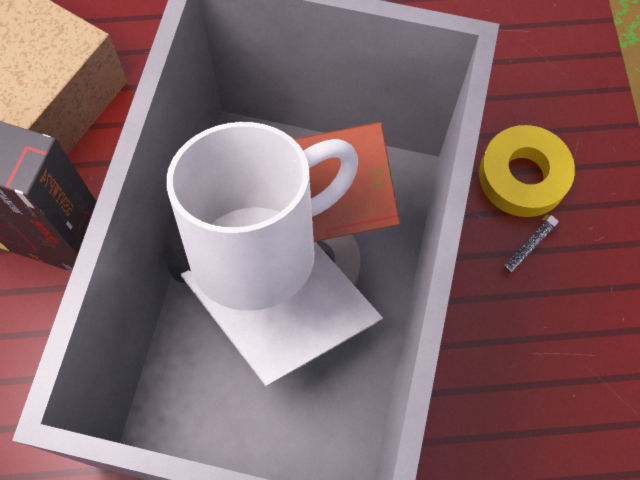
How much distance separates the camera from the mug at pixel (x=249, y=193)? 19.3 inches
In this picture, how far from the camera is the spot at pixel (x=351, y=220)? 20.0 inches
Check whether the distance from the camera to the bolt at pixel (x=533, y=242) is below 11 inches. No
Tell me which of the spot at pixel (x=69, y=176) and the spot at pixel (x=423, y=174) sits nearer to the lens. The spot at pixel (x=69, y=176)
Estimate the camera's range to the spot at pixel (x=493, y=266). 24.4 inches
